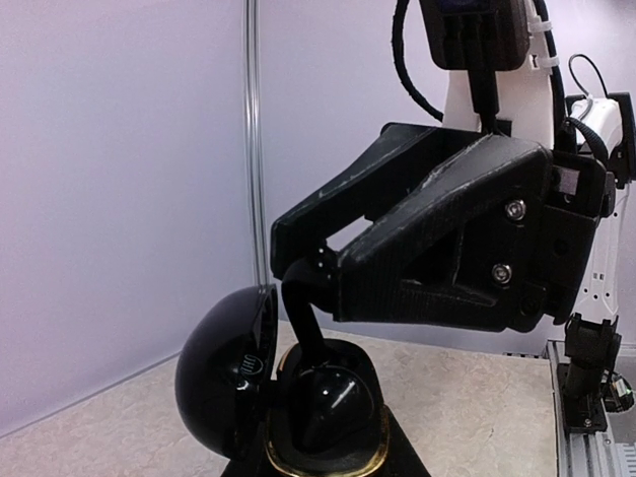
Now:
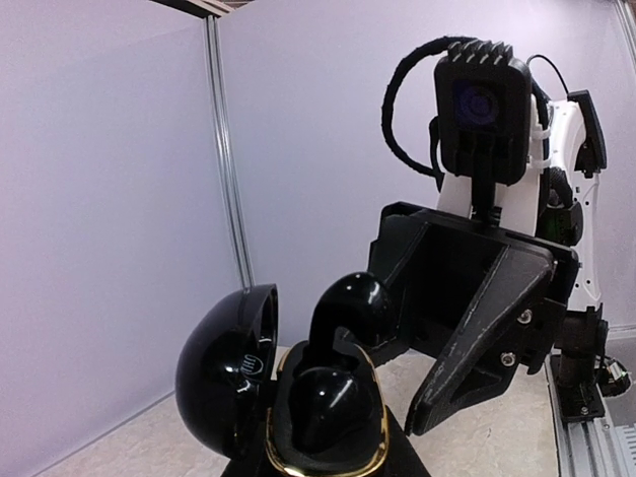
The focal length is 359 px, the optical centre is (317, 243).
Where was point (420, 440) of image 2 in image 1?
[421, 433]
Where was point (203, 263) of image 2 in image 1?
[219, 229]
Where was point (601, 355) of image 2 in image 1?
[609, 370]
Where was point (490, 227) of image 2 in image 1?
moved
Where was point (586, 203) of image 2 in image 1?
[615, 214]
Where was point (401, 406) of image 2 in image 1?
[405, 394]
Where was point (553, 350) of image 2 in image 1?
[562, 358]
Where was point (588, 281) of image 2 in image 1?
[607, 294]
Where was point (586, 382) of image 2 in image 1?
[593, 394]
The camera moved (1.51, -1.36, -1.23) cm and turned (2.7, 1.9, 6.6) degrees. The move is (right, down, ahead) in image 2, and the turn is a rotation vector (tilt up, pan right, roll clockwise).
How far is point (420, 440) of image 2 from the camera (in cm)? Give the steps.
In image 1: (421, 433)
Lens distortion: too large to triangulate
Depth by eye ≈ 44.1 cm
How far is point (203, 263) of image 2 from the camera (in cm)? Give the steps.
In image 1: (219, 229)
Lens distortion: small
With the camera's turn undone = (219, 229) rotated by (-2.7, -1.9, -6.6) degrees = (206, 258)
Disparity in y = 258 - 263 = -5 px, too small to triangulate
Depth by eye ≈ 85.6 cm
